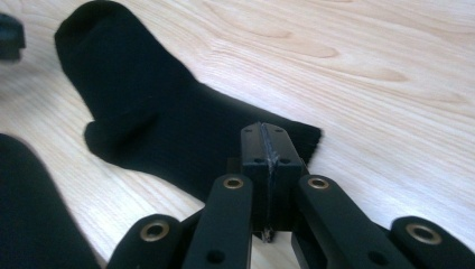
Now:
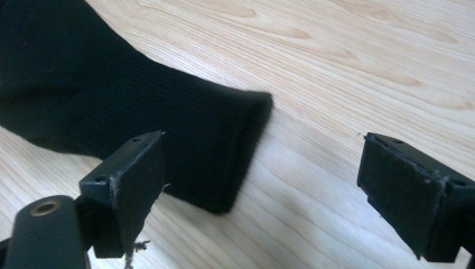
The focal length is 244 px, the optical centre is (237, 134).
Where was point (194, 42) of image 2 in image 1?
[274, 90]
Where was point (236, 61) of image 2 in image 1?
[325, 112]
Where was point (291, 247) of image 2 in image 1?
out of view
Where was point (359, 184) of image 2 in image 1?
on the gripper
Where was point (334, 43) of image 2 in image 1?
[437, 85]
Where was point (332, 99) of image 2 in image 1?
[447, 159]
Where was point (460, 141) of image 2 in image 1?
out of view
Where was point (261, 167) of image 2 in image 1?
hidden
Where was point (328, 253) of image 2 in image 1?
out of view
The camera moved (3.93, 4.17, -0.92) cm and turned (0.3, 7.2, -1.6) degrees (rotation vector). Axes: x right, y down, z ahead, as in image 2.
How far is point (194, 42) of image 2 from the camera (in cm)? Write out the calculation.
Match in image 1: (274, 90)
Lens distortion: small
Without the rotation = (274, 90) rotated by (-0.3, -7.2, 1.6) degrees = (244, 92)
Parallax in x = 244 − 194 = 50 px
Pixels from centre = 244 − 237 = 7 px
Depth = (focal length × move right − pixels from centre × move ahead) / parallax = (244 × 3.93 − 7 × (-0.92)) / 50 = (958.92 − (-6.44)) / 50 = 965.36 / 50 = 19.3 cm
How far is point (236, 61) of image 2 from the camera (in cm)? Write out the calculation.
Match in image 1: (325, 112)
Lens distortion: small
Without the rotation = (325, 112) rotated by (-0.3, -7.2, 1.6) degrees = (292, 116)
Parallax in x = 292 − 236 = 56 px
Pixels from centre = 292 − 237 = 55 px
Depth = (focal length × move right − pixels from centre × move ahead) / parallax = (244 × 3.93 − 55 × (-0.92)) / 56 = (958.92 − (-50.6)) / 56 = 1009.52 / 56 = 18.0 cm
